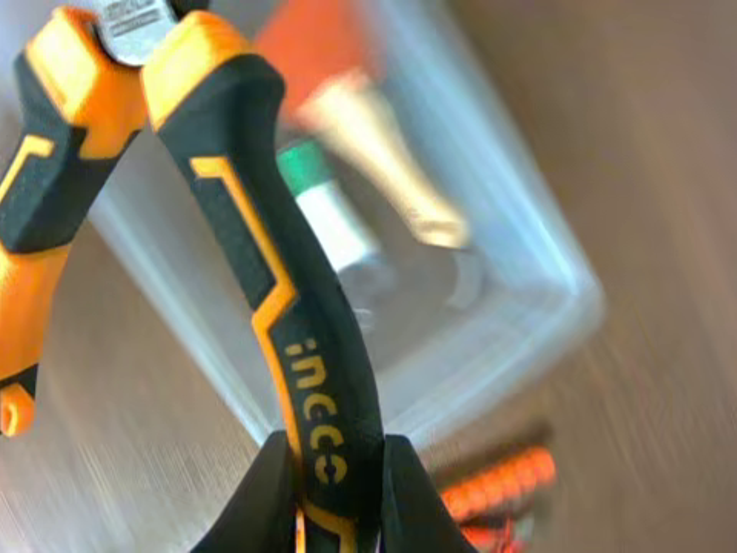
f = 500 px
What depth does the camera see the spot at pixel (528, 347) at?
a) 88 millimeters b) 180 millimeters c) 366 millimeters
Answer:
c)
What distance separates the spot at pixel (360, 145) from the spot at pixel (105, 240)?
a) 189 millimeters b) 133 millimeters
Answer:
a)
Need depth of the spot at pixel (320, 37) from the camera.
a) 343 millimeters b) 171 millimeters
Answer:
a)
